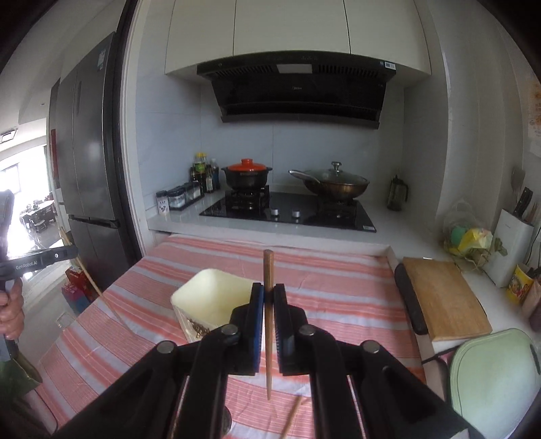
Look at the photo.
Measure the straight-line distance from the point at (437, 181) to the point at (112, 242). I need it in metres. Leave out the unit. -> 1.617
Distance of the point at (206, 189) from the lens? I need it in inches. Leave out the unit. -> 48.0
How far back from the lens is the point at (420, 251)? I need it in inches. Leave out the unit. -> 23.4
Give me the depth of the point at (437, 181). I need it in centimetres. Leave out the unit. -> 61.9
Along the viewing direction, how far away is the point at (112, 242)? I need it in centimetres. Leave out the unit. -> 92.9
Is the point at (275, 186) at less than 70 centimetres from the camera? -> Nope.
